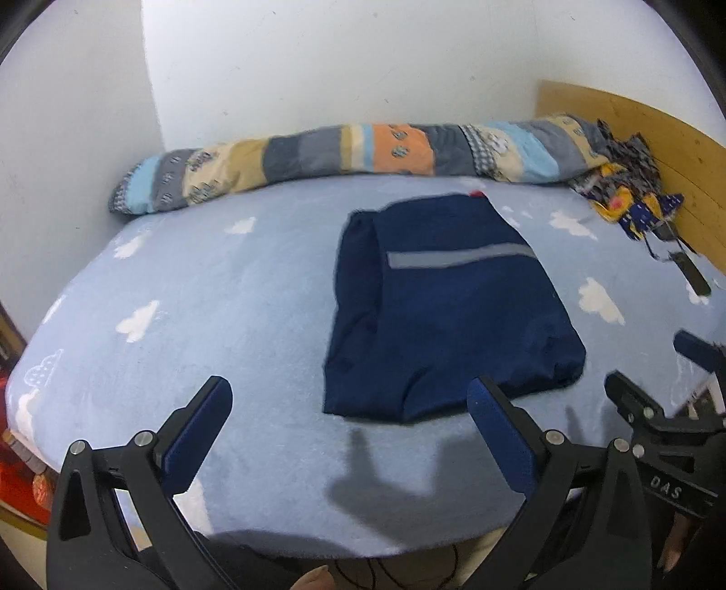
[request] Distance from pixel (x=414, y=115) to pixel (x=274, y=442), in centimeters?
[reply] 131.8 cm.
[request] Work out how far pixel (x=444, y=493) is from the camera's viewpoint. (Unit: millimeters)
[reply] 174 mm.
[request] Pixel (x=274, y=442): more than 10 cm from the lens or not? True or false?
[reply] True.
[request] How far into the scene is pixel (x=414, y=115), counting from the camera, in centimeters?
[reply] 105.3 cm.
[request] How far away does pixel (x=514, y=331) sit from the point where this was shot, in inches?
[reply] 9.0 in.
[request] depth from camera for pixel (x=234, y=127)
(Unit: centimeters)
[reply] 102.1 cm.
